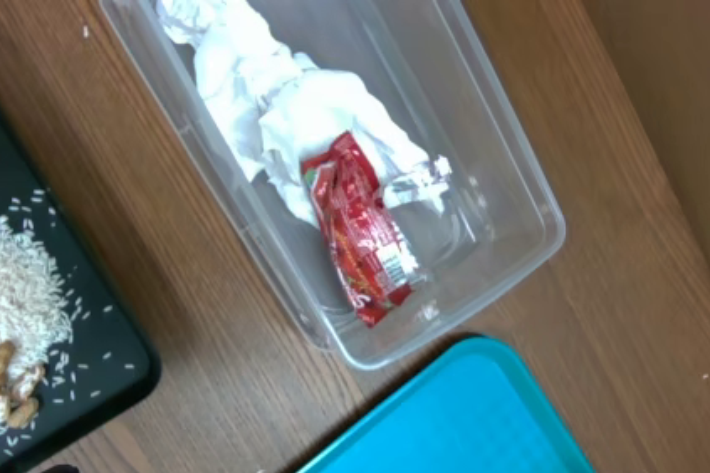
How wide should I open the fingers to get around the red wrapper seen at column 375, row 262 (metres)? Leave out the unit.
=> 0.048
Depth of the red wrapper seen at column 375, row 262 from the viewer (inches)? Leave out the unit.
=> 15.6
